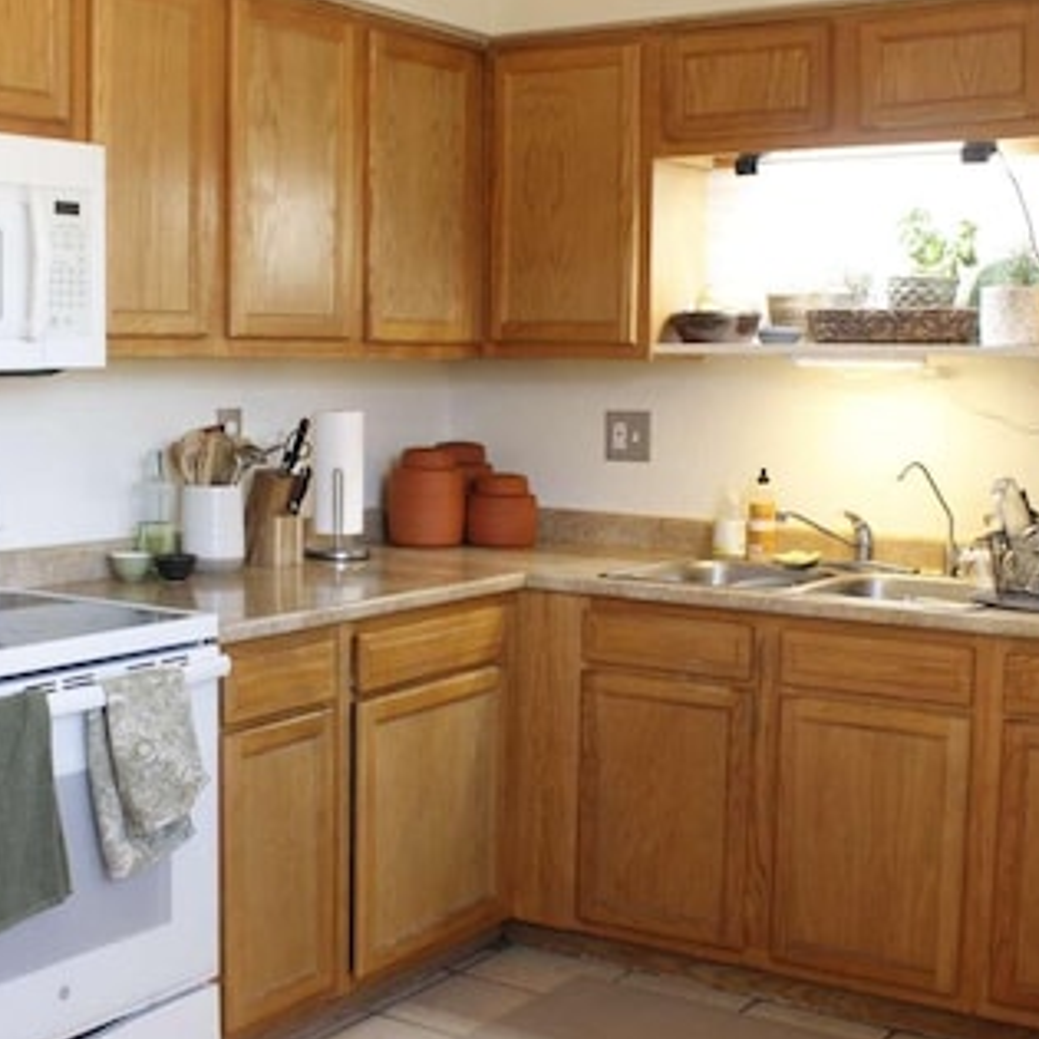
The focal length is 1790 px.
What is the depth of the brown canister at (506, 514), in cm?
452.0
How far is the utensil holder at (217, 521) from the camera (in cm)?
386.1
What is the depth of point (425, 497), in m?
4.500
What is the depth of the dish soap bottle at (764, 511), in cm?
426.6
